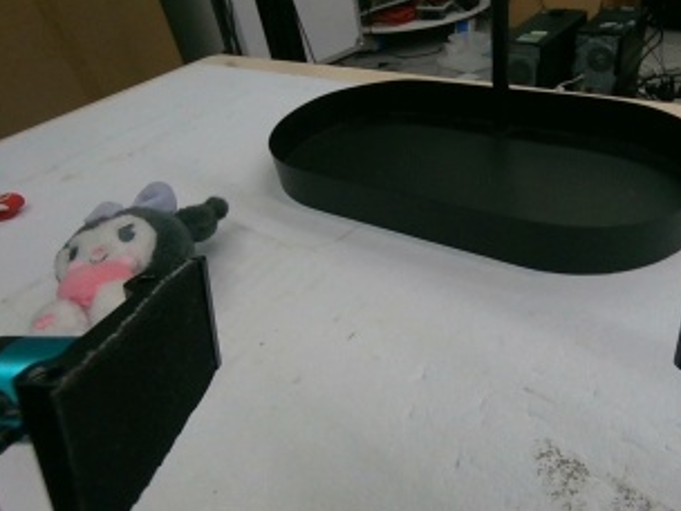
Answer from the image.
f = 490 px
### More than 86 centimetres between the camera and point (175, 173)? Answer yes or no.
No

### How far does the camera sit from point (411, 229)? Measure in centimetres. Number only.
28.3

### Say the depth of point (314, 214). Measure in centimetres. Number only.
32.7

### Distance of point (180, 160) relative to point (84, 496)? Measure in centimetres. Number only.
41.0

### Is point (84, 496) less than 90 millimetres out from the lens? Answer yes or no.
Yes

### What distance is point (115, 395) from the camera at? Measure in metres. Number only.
0.068

